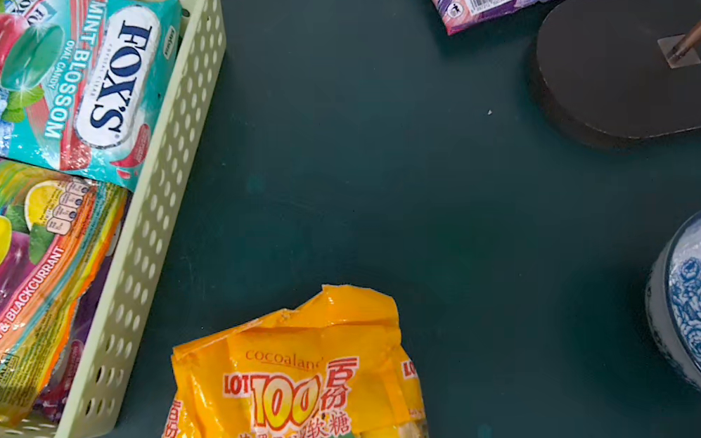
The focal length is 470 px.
(1) What's the distance to pixel <100, 327> from the camera position?
a: 34.7 inches
b: 8.2 inches
c: 71.5 inches
d: 16.9 inches
Solution: b
(2) What's the distance to pixel <35, 342> from the camera position?
a: 9.3 inches
b: 14.5 inches
Solution: a
(3) What's the distance to pixel <283, 428> from the camera position?
a: 53.4 inches
b: 29.5 inches
c: 9.0 inches
d: 16.3 inches
Solution: c
(4) What's the distance to pixel <498, 314> from the camera position?
a: 94.6 inches
b: 12.8 inches
c: 24.9 inches
d: 48.5 inches
Solution: b
(5) What's the distance to pixel <207, 435> from the camera position?
a: 8.8 inches
b: 14.0 inches
Solution: a
(6) What's the distance to pixel <528, 290> from the camera position?
a: 13.2 inches
b: 4.0 inches
c: 7.2 inches
Solution: a
(7) What is the Euclidean distance between pixel <623, 306> and pixel <100, 327>?
a: 2.9 inches
b: 12.9 inches
c: 1.4 inches
d: 6.1 inches
Solution: b
